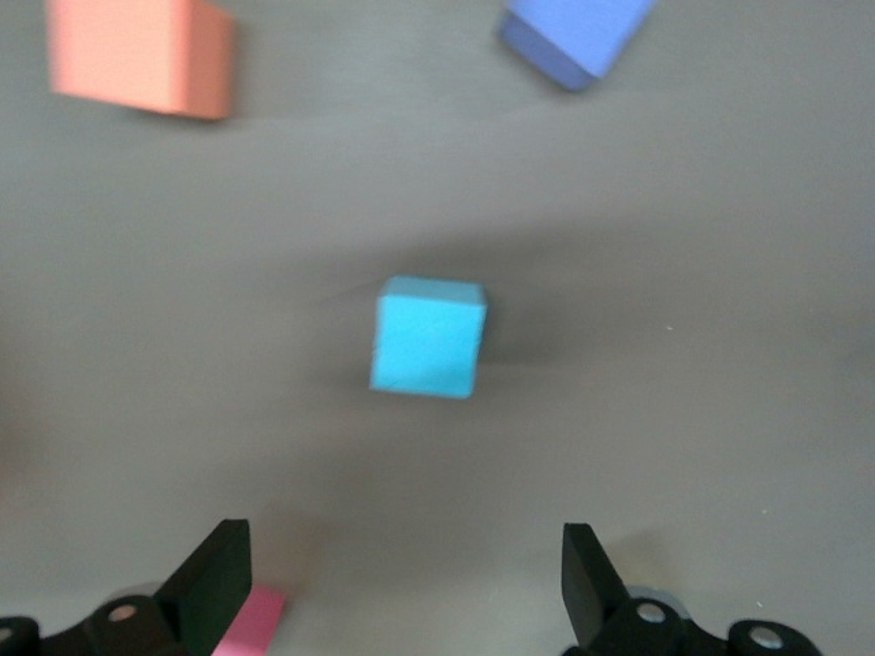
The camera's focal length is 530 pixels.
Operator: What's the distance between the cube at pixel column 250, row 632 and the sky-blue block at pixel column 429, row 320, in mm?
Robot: 302
